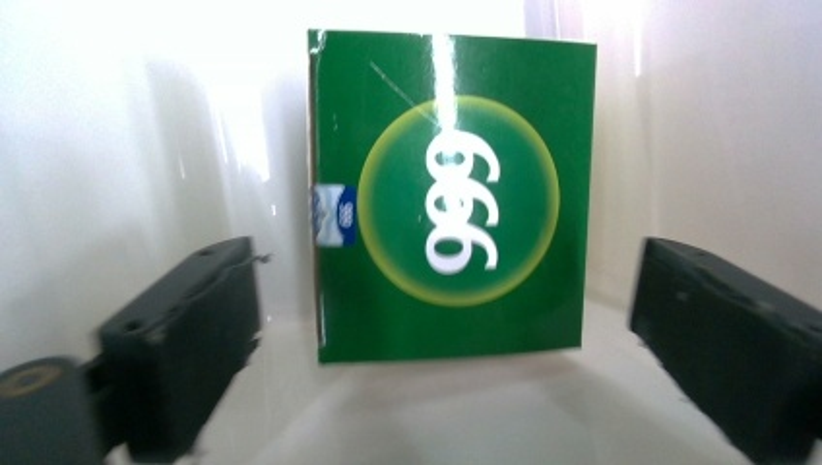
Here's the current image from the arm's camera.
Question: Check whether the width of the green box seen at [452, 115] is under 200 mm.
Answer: yep

